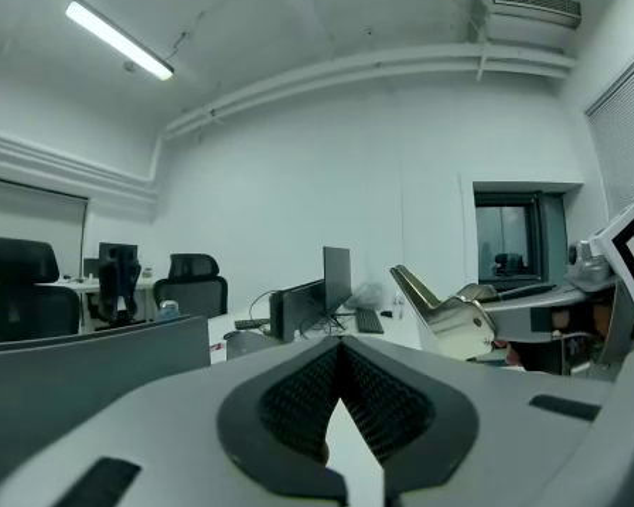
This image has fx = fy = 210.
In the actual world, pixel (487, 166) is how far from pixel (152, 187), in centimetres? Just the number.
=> 437.9
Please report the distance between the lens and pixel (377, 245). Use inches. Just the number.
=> 71.5
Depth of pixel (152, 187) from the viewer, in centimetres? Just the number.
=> 287.0
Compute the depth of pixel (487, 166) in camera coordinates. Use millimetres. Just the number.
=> 1425
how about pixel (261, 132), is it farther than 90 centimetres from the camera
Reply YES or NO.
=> YES
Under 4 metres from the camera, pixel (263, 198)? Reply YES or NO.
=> YES
